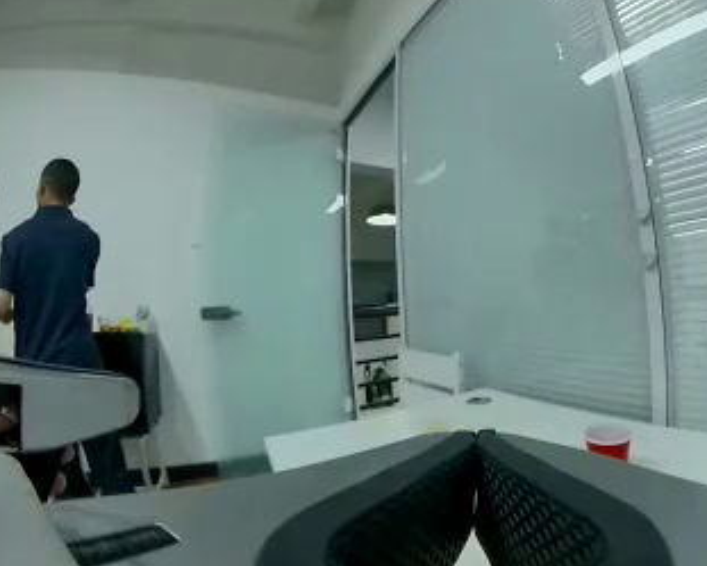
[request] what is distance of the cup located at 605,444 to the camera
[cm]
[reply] About 33.2 centimetres.
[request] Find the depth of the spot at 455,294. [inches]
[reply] About 44.8 inches.
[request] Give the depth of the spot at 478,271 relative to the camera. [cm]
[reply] About 102.0 centimetres.
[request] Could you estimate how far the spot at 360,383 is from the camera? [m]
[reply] About 2.383 metres.
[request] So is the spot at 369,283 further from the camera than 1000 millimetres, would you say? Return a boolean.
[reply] True
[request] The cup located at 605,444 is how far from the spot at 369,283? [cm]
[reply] About 212.6 centimetres.
